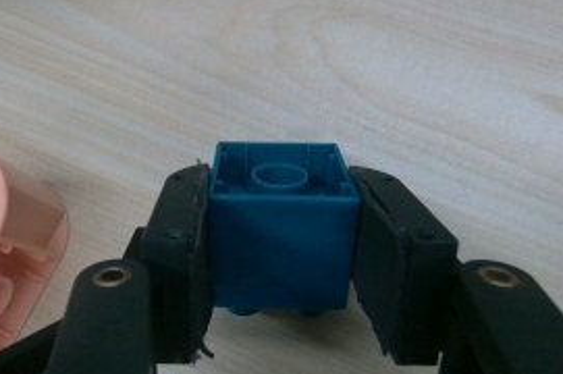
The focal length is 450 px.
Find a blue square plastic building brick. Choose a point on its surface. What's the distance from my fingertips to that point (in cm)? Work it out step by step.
Where the fingertips would meet: at (276, 198), depth ~ 11.2 cm
Blue square plastic building brick: at (281, 194), depth ~ 8.8 cm
Ahead = object depth - fingertip depth = 8.8 - 11.2 = -2.4 cm
Right of the fingertips ~ -0.1 cm
Down from the fingertips ~ -0.2 cm
Distance = sqrt(ahead**2 + right**2 + down**2) = sqrt((-2.4)**2 + (-0.1)**2 + (-0.2)**2) = 2.4 cm
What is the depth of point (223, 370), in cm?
11.4
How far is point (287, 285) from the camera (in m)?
0.089
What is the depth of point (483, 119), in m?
0.130
